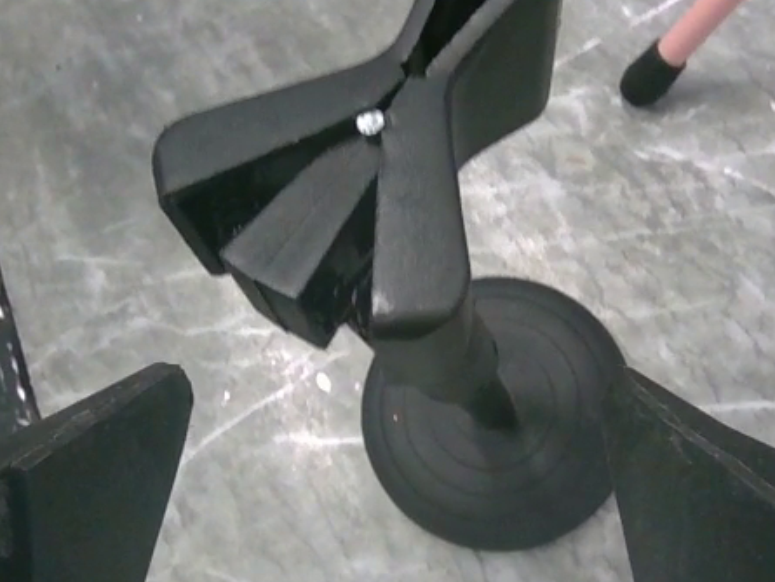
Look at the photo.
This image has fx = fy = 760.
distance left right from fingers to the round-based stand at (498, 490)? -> right by 3.7 cm
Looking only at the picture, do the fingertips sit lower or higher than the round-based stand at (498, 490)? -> higher
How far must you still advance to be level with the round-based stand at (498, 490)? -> 4.6 cm
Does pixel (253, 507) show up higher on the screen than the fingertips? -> no
